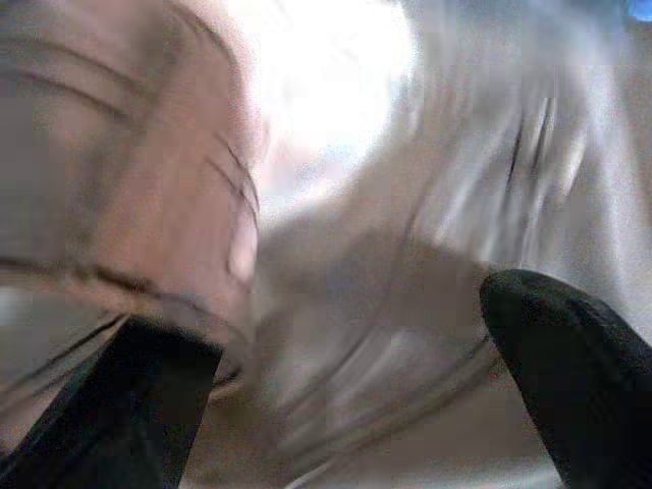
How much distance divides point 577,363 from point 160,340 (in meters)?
0.070

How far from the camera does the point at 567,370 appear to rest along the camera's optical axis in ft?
0.232

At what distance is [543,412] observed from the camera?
0.251 ft

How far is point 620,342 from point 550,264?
1.66 inches

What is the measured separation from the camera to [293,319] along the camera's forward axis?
0.101 meters

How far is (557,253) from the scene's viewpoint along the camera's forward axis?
0.106m

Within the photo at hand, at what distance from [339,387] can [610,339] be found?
61 mm

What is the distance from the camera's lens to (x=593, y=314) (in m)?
0.071

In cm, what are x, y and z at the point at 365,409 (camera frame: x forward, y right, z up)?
(9.8, 0.8, -3.9)

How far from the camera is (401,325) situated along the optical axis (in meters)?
0.105

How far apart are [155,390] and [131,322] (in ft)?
0.046

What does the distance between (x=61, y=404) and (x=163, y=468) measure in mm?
18

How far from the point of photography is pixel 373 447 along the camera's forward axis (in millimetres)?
94

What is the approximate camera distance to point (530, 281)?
0.290 ft

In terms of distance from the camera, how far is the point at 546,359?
0.250 ft

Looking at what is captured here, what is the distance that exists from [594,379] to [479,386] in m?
0.030

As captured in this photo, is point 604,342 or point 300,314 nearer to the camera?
point 604,342

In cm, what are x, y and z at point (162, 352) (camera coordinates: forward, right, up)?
(6.9, -2.8, -1.8)

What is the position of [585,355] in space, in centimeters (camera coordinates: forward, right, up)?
(6.7, 4.2, -1.8)

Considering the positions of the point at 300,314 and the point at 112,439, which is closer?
the point at 112,439
